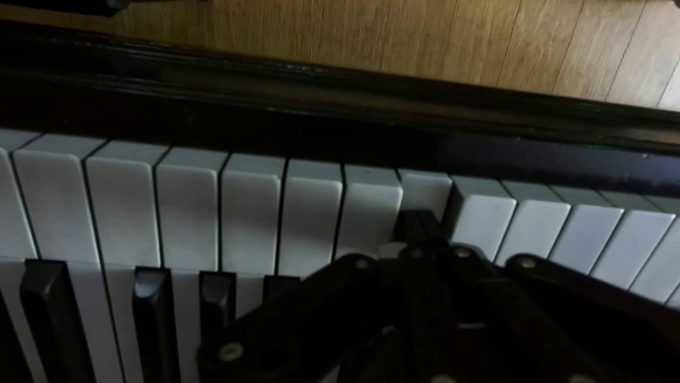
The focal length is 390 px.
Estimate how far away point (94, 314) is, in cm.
17.0
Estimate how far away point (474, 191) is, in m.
0.156
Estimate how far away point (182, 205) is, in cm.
14.7
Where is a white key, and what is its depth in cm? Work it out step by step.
Position in the image: (424, 192)
Edges: (416, 210), (426, 171)
Apparent size = √((426 − 416)² + (210 − 171)²) = 40 px
True size ≈ 1.6 cm
Depth = focal length × true size / apparent size = 390 × 1.6 / 40 = 15.6 cm
